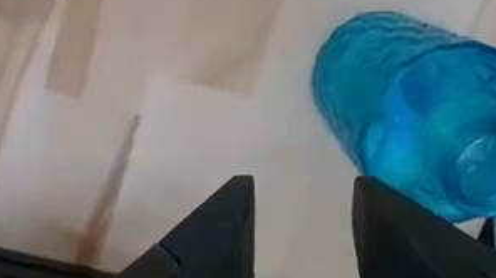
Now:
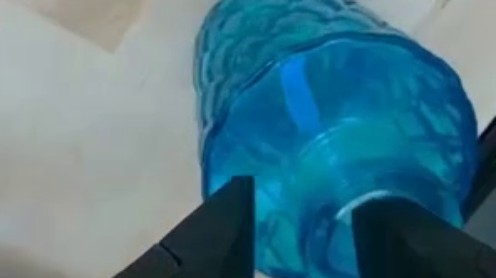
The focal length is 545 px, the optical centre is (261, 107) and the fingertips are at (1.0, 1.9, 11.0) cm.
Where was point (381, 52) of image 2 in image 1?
[460, 55]
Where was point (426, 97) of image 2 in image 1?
out of view
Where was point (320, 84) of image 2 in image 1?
[425, 85]
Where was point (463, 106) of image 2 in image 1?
out of view
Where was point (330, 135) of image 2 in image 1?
[438, 116]
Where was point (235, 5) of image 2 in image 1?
[342, 44]
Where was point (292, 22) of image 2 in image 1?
[395, 48]
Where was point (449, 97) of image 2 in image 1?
out of view
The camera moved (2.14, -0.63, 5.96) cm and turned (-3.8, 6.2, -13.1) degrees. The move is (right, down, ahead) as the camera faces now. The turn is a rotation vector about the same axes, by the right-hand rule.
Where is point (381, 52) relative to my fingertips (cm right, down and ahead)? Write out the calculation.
In image 1: (460, 55)
Lens distortion: small
Corrected for the turn = (460, 55) rotated by (3.8, -6.2, 13.1) degrees = (407, 60)
Shift in x = 407 - 381 = 26 px
Pixels from centre = 407 - 261 = 146 px
Depth = (focal length * move right - pixels from centre * move ahead) / shift = (545 * 2.14 - 146 * 5.96) / 26 = (1166.3 - 870.16) / 26 = 296.14 / 26 = 11.4 cm
Right of the camera = (x - centre x) * depth / focal length = (381 - 261) * 11.4 / 545 = 2.5 cm
Down from the camera = (y - centre y) * depth / focal length = (52 - 107) * 11.4 / 545 = -1.2 cm
From the fingertips = (right, down, depth) - fingertips = (2.5, -1.2, 11.4) - (1.0, 1.9, 11.0) = (1.5, -3.1, 0.4) cm
Between the fingers? no
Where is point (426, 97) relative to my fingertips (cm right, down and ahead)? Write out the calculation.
In image 1: out of view, so can't triangulate
Estimated depth: about 10.7 cm
Right of the camera = (x - centre x) * depth / focal length = (426 - 261) * 10.7 / 545 = 3.2 cm
Down from the camera = (y - centre y) * depth / focal length = (97 - 107) * 10.7 / 545 = -0.2 cm
From the fingertips = (right, down, depth) - fingertips = (3.2, -0.2, 10.7) - (1.0, 1.9, 11.0) = (2.2, -2.1, -0.3) cm
Between the fingers? no
